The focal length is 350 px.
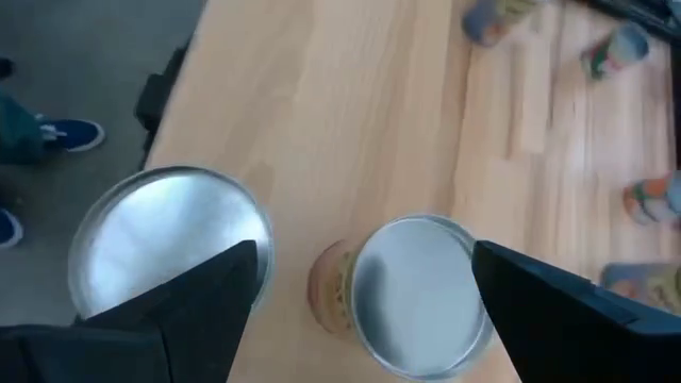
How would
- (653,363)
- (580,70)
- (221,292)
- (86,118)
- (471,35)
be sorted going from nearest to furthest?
(653,363), (221,292), (471,35), (580,70), (86,118)

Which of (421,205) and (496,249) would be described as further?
(421,205)

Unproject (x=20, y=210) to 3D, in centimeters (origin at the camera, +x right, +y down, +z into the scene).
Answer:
(-94.3, 4.7, 101.8)

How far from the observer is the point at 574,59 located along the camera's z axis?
1.807 feet

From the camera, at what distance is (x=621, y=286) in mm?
439

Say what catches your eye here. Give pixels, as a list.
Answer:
- can (410,293)

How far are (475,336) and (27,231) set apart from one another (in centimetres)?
131.0

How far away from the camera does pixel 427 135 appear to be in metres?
0.27

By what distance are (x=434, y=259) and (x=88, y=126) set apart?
1.28m

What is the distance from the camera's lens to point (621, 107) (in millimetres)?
553

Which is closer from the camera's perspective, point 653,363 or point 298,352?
point 653,363

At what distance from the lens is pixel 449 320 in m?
0.13

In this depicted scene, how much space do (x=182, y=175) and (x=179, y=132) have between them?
0.311 ft

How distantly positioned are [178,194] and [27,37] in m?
1.49

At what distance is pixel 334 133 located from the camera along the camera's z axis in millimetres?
253

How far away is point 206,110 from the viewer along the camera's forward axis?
23.1cm

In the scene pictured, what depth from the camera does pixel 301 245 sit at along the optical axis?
0.22 metres

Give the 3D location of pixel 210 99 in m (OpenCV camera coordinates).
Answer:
(-0.087, -0.064, 0.234)
